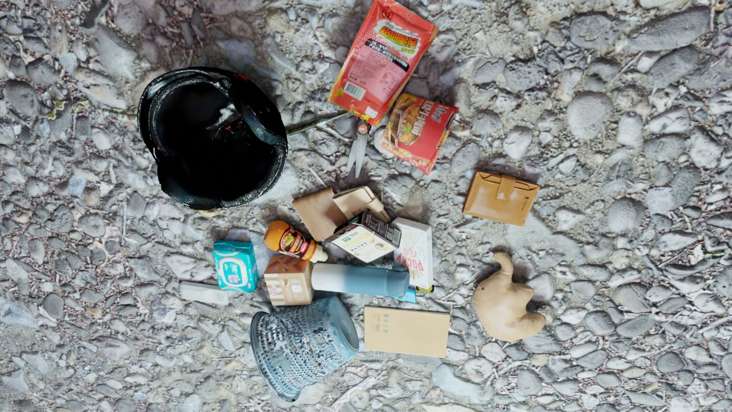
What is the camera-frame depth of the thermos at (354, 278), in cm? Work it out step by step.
Edge pixels: (311, 275), (408, 285)
Actual size across the line of sight ≈ 22.0 cm
Size in the image = √((408 - 311)² + (285 - 275)²) = 98 px
Focal length ≈ 520 px
Distance = focal length · actual size / size in the image = 520 · 22.0 / 98 = 116.7 cm
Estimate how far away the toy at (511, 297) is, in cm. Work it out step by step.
Edge pixels: (494, 252), (530, 336)
Actual size across the line of sight ≈ 20.5 cm
Size in the image = √((530 - 494)² + (336 - 252)²) = 91 px
Distance = focal length · actual size / size in the image = 520 · 20.5 / 91 = 117.1 cm
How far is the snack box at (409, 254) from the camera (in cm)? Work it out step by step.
Edge pixels: (413, 220), (417, 289)
Actual size across the line of sight ≈ 15.0 cm
Size in the image = √((417 - 413)² + (289 - 220)²) = 69 px
Distance = focal length · actual size / size in the image = 520 · 15.0 / 69 = 113.0 cm
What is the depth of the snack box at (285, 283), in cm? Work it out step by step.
Edge pixels: (288, 255), (288, 305)
Actual size across the line of sight ≈ 11.6 cm
Size in the image = 305 - 255 = 50 px
Distance = focal length · actual size / size in the image = 520 · 11.6 / 50 = 120.6 cm
